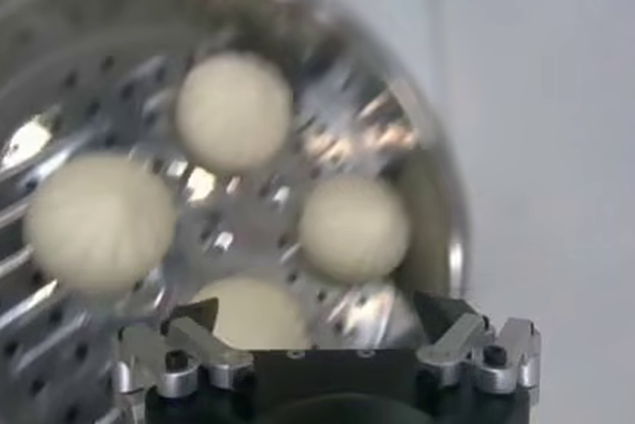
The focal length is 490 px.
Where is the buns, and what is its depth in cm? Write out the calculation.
Position in the image: (101, 222)
Opposite edges: (46, 273), (154, 175)
Apparent size = √((154 - 46)² + (273 - 175)²) = 146 px
True size ≈ 7.1 cm
Depth = focal length × true size / apparent size = 490 × 7.1 / 146 = 23.8 cm
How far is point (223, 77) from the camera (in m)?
0.300
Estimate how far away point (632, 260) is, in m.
0.391
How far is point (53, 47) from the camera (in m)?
0.283
